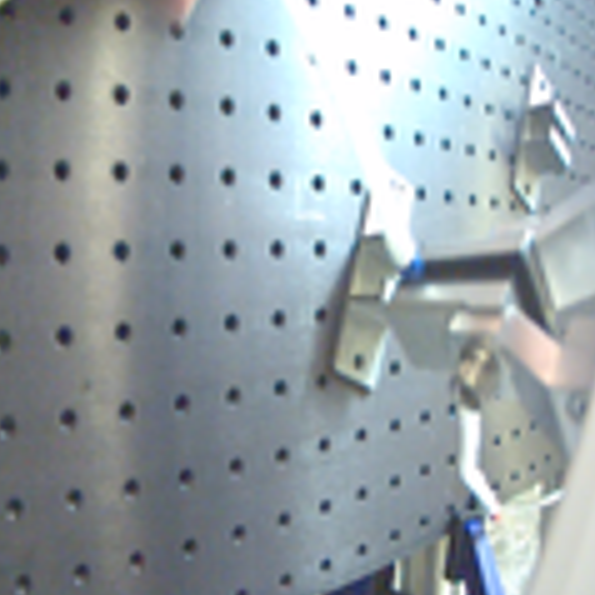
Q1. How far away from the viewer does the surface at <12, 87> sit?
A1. 17.8 cm.

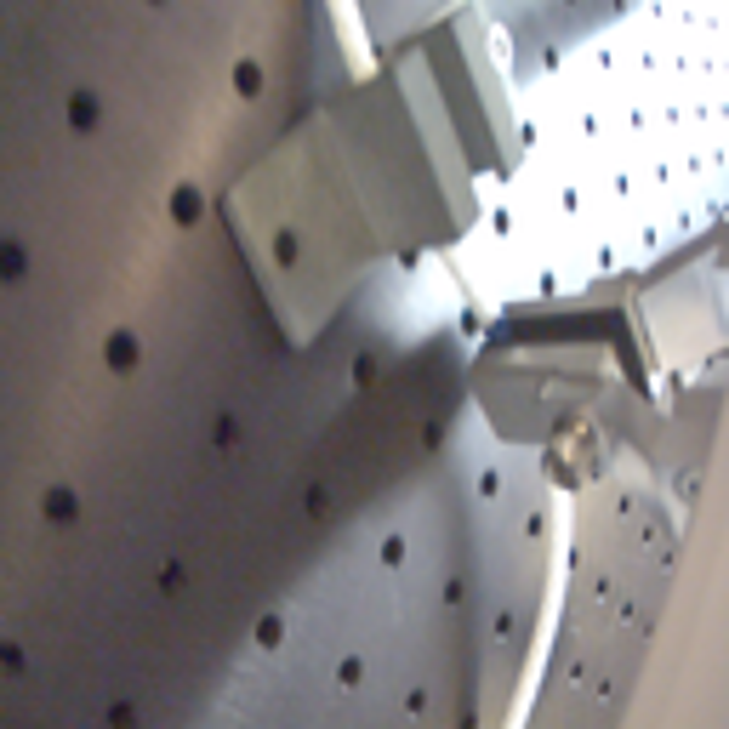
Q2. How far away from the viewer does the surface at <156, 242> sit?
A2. 10.7 cm.

